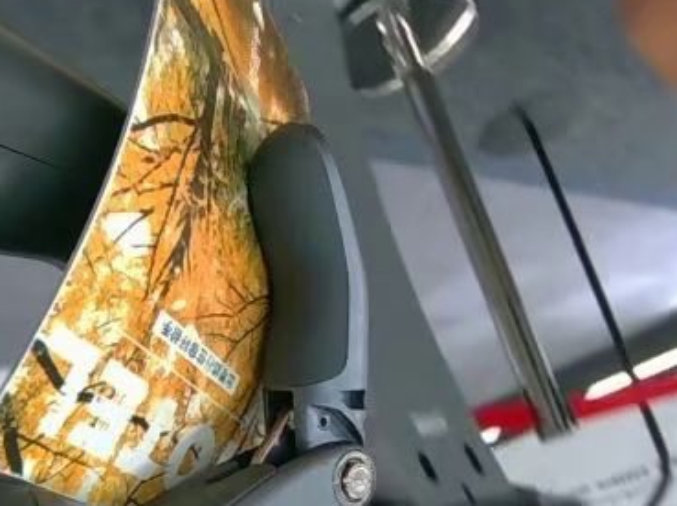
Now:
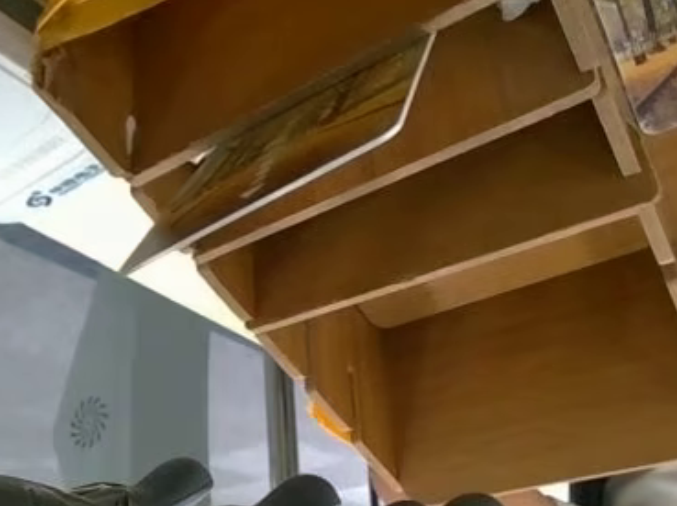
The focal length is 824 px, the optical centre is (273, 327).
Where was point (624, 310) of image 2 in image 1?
out of view
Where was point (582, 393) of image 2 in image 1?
out of view
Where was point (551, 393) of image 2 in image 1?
out of view
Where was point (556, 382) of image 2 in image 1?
out of view
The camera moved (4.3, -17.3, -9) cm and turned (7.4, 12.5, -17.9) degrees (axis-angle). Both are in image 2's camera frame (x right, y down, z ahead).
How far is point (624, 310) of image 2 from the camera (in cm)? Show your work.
Match in image 1: out of view, so can't triangulate
Estimated depth: about 24.8 cm
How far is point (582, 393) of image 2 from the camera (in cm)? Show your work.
Match in image 1: out of view, so can't triangulate
Estimated depth: about 24.8 cm
